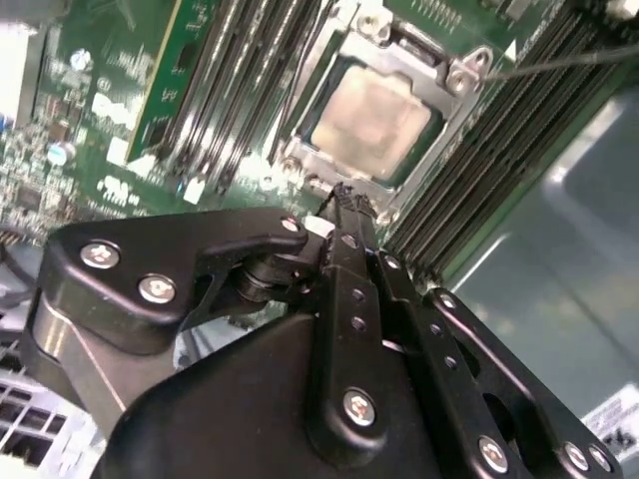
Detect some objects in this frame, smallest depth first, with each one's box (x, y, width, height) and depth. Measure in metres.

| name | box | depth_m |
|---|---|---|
| black memory slot | [206, 1, 85, 183] | 0.158 |
| black memory slot | [168, 0, 82, 147] | 0.165 |
| green motherboard | [0, 0, 563, 243] | 0.168 |
| black memory slot | [187, 2, 73, 170] | 0.171 |
| black memory slot | [217, 2, 98, 192] | 0.172 |
| metal CPU socket | [311, 65, 121, 116] | 0.175 |
| black memory slot | [386, 5, 231, 268] | 0.180 |

